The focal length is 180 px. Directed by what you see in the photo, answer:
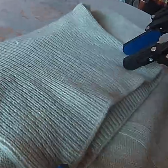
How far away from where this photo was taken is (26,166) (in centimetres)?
10.0

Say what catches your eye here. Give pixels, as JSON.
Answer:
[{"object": "cream sweater", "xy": [32, 99]}]

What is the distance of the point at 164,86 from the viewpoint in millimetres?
234

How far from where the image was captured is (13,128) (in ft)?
0.37

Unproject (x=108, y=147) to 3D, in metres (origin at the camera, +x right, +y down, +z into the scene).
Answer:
(0.022, 0.051, 0.141)

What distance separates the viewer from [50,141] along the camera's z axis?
11.8 cm

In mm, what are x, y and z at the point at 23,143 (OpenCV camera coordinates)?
(-39, 39, 108)

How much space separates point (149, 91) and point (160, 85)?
0.107 feet

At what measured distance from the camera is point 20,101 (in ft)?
0.43

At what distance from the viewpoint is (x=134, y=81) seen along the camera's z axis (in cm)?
20.5

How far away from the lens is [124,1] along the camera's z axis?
2737 mm

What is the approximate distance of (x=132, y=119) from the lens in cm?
17.2

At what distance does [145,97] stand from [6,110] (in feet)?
0.50
